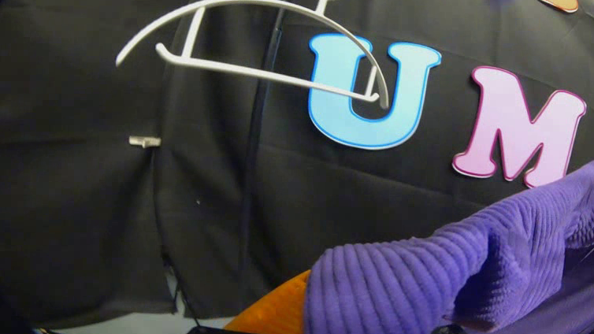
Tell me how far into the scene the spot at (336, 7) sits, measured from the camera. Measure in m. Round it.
approx. 0.54 m
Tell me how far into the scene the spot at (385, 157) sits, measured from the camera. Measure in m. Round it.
approx. 0.58 m
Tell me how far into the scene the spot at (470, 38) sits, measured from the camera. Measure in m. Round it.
approx. 0.42 m
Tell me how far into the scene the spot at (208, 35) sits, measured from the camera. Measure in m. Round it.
approx. 0.74 m
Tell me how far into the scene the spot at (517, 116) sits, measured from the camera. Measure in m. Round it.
approx. 0.41 m
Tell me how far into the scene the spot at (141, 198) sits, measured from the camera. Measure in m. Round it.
approx. 0.78 m
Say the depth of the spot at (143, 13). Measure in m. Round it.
approx. 0.58 m
